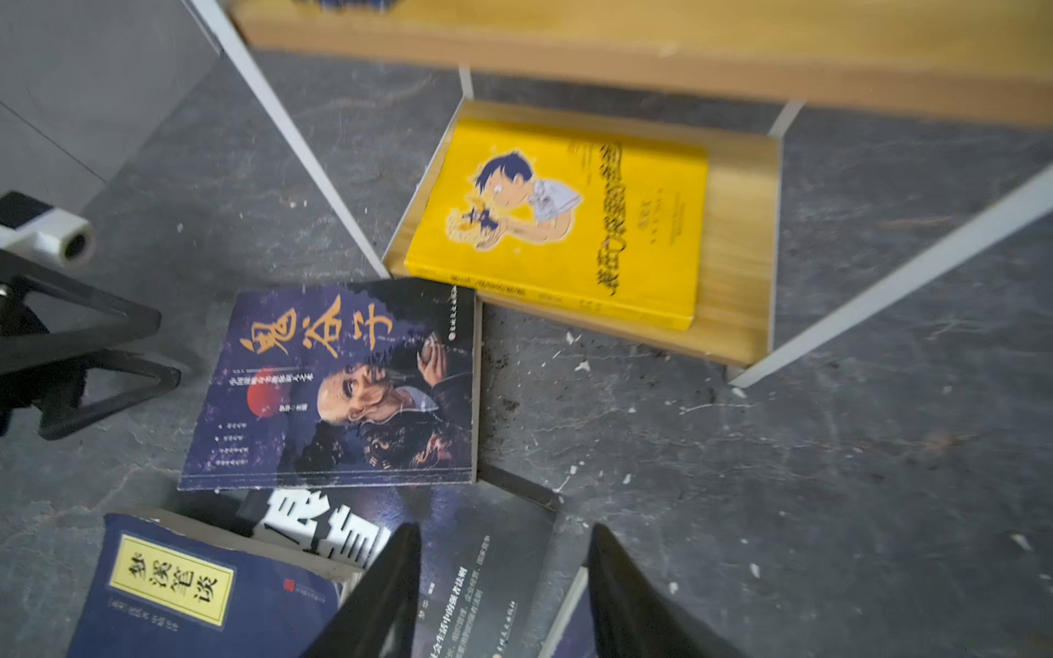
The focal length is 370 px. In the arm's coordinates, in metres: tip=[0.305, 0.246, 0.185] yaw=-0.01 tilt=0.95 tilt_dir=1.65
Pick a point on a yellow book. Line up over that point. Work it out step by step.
Yellow book: pixel (569, 222)
Going straight down, the gripper lands at: (535, 536)
Gap right in the picture ~ 0.031 m
Gap up in the picture ~ 0.197 m
Picture right, in the arm's axes = (cos(yaw), sin(yaw)) = (cos(-0.01), sin(-0.01)) = (1.000, -0.010)
Picture up, in the arm's axes = (-sin(yaw), cos(yaw)) = (0.010, 1.000)
Move = gap right * picture right + gap up * picture up = 0.031 * (1.000, -0.010) + 0.197 * (0.010, 1.000) = (0.033, 0.197) m
New position = tip + move = (0.305, 0.246) + (0.033, 0.197) = (0.338, 0.443) m
Length of the move = sqrt(0.033**2 + 0.197**2) = 0.200 m
Lined up already (within 0.02 m)? 0.200 >= 0.02, so no
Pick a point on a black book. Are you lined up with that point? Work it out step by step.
Black book: pixel (490, 546)
Going straight down, the gripper lands at: (535, 536)
Gap right in the picture ~ -0.029 m
Gap up in the picture ~ -0.005 m
Picture right, in the arm's axes = (cos(yaw), sin(yaw)) = (cos(-0.01), sin(-0.01)) = (1.000, -0.010)
Picture up, in the arm's axes = (-sin(yaw), cos(yaw)) = (0.010, 1.000)
Move = gap right * picture right + gap up * picture up = -0.029 * (1.000, -0.010) + (-0.005) * (0.010, 1.000) = (-0.029, -0.005) m
New position = tip + move = (0.305, 0.246) + (-0.029, -0.005) = (0.276, 0.241) m
Length of the move = sqrt((-0.029)**2 + (-0.005)**2) = 0.029 m
Lined up (within 0.02 m)? 0.029 >= 0.02, so no
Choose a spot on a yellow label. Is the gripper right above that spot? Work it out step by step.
Yellow label: pixel (171, 586)
Going straight down, the gripper lands at: (535, 536)
Gap right in the picture ~ -0.230 m
Gap up in the picture ~ -0.029 m
Picture right, in the arm's axes = (cos(yaw), sin(yaw)) = (cos(-0.01), sin(-0.01)) = (1.000, -0.010)
Picture up, in the arm's axes = (-sin(yaw), cos(yaw)) = (0.010, 1.000)
Move = gap right * picture right + gap up * picture up = -0.230 * (1.000, -0.010) + (-0.029) * (0.010, 1.000) = (-0.230, -0.027) m
New position = tip + move = (0.305, 0.246) + (-0.230, -0.027) = (0.075, 0.219) m
Length of the move = sqrt((-0.230)**2 + (-0.027)**2) = 0.232 m
Lined up (within 0.02 m)? 0.232 >= 0.02, so no
